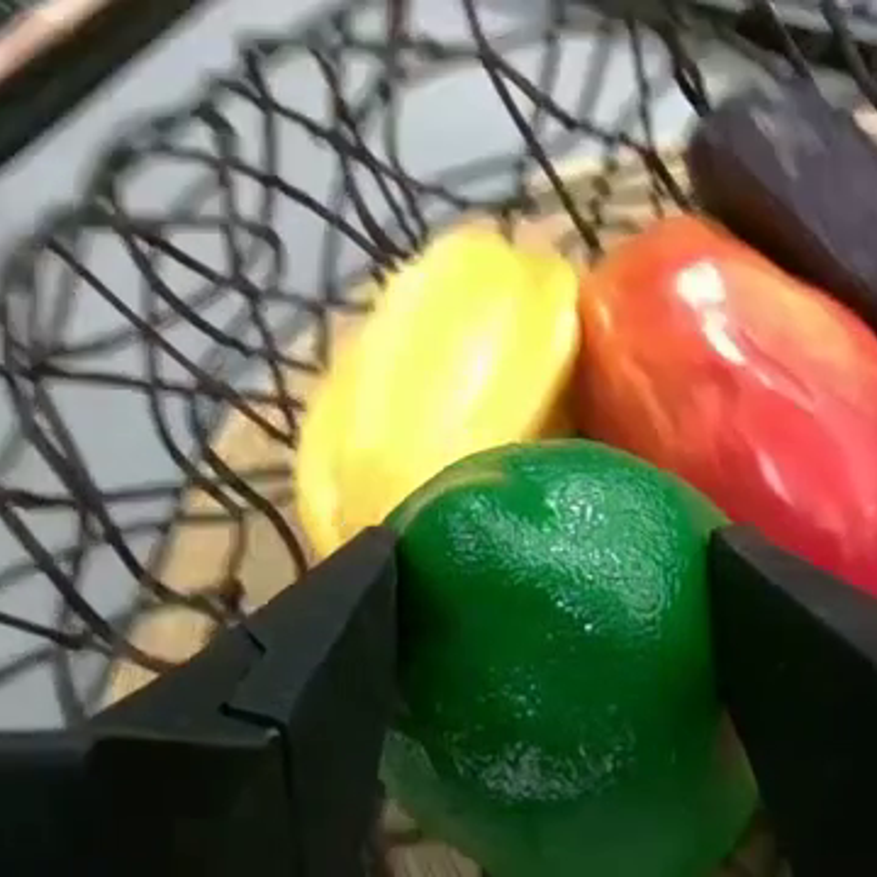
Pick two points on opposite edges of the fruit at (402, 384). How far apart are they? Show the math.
Physical span ≈ 7.1 cm
Endpoints: (300, 437), (574, 297)
Span in pixels = √((574 - 300)² + (437 - 297)²) = 308 px
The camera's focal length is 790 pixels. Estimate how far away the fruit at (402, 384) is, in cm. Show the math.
Depth = focal length × physical span / span in pixels = 790 × 7.1 / 308 = 18.2 cm
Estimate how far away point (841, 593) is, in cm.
8.2
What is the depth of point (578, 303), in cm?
19.0
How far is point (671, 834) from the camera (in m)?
0.096
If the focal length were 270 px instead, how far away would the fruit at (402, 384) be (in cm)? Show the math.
Depth = focal length × physical span / span in pixels = 270 × 7.1 / 308 = 6.2 cm
